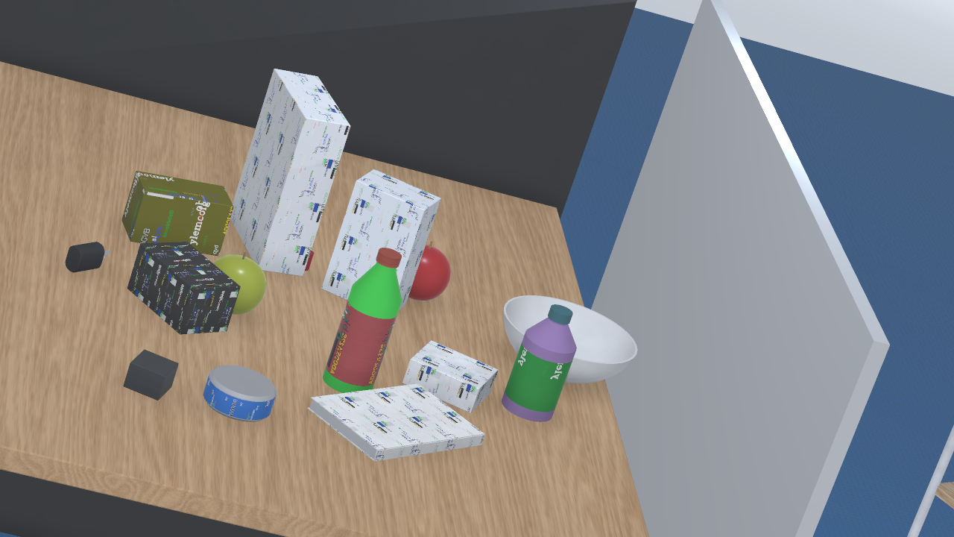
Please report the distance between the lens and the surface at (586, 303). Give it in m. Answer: ~6.44m
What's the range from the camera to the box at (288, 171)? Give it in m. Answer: ~4.01m
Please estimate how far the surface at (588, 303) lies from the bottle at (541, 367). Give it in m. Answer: ~2.58m
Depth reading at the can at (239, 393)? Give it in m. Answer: ~3.62m
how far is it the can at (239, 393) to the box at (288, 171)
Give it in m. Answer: ~0.48m
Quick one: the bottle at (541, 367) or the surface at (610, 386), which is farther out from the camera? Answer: the surface at (610, 386)
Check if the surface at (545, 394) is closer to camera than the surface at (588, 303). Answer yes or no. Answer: yes
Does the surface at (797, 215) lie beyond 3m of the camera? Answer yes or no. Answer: yes
